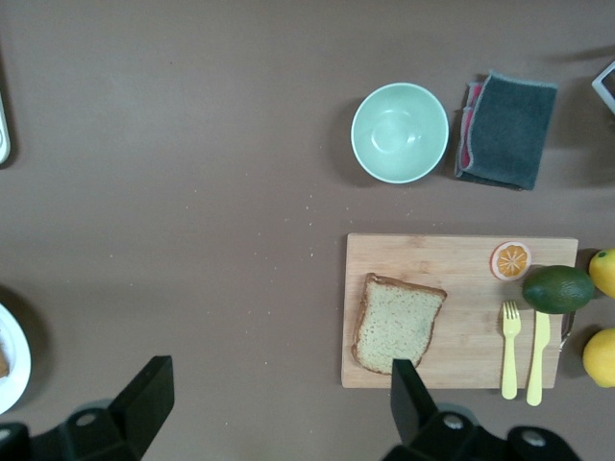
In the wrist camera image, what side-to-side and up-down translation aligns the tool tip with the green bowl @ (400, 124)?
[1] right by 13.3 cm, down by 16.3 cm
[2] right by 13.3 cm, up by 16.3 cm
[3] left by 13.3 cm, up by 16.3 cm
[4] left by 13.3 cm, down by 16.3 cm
[2]
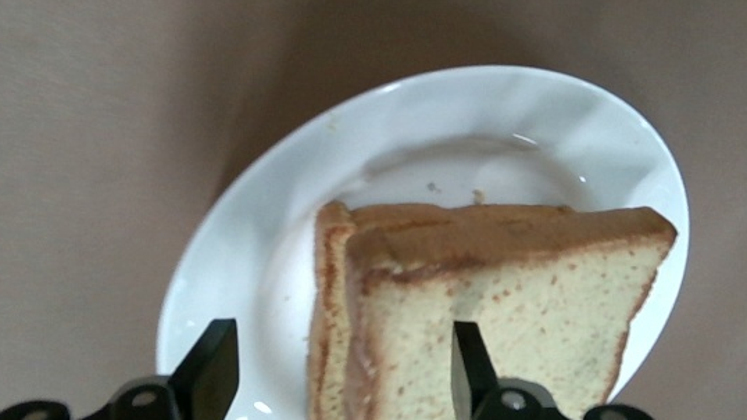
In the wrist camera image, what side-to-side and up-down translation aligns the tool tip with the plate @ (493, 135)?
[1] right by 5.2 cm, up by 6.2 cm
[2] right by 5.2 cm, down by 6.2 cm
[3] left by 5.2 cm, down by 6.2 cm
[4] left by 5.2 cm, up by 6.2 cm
[1]
